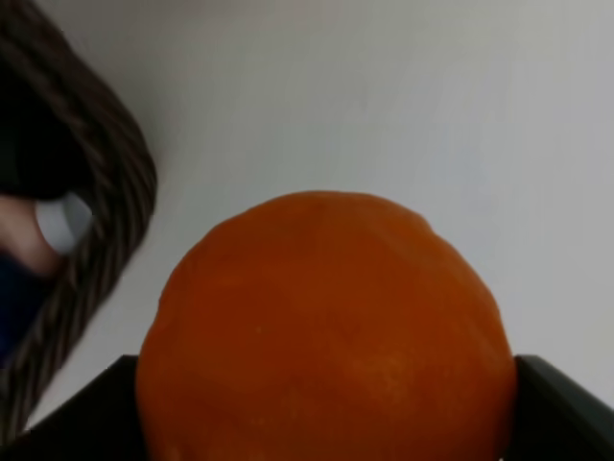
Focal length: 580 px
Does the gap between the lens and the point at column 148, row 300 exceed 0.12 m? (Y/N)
Y
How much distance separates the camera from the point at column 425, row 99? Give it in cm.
roughly 25.2 cm
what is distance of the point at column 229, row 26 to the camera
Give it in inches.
roughly 9.7 in
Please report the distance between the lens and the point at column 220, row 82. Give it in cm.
roughly 25.2 cm
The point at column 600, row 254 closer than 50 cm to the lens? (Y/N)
Y
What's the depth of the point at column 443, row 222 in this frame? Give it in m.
roughly 0.263 m
